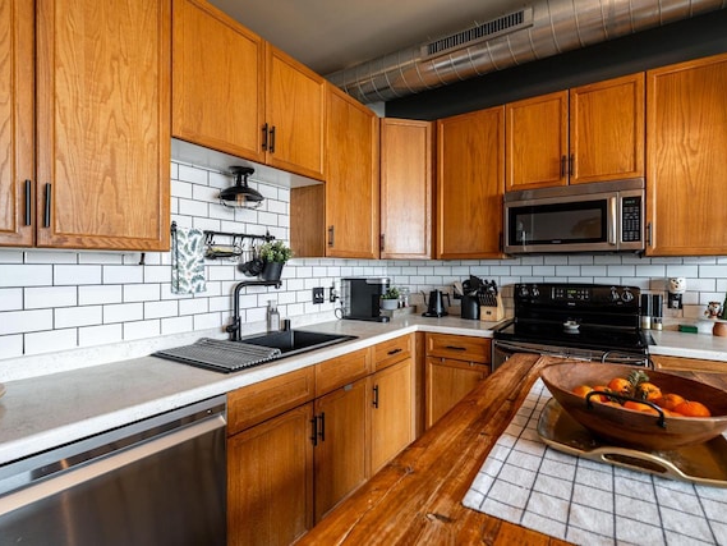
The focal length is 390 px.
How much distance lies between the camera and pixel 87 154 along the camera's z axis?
4.28ft

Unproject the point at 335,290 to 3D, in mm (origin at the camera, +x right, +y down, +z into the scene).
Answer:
(-207, 135, 2917)

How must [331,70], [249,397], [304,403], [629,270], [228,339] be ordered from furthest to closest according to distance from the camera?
[331,70], [629,270], [228,339], [304,403], [249,397]

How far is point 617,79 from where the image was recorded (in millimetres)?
2268

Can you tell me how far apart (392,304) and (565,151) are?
1.56m

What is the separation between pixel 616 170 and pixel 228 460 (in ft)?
8.30

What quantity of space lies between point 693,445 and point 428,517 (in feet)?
1.77

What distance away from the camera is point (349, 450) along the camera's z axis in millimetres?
2040

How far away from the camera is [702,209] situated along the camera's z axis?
6.80 feet

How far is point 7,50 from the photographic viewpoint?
1.14 meters

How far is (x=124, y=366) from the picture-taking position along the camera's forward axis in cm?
154

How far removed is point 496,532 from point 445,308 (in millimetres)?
2687

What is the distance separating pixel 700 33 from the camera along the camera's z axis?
2263mm

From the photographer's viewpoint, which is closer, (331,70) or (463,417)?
(463,417)

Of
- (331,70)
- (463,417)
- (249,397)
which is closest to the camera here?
(463,417)

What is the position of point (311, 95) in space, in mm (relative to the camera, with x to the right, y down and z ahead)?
(-293, -1006, 2202)

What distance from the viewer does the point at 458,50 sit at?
2.45 metres

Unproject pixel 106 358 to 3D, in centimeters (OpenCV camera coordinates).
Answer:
(-102, 34, 158)

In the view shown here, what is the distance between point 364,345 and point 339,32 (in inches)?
81.6

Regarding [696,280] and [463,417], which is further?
[696,280]

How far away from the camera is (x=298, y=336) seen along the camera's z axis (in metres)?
2.37

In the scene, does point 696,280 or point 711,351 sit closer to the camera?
point 711,351

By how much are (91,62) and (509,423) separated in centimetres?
168
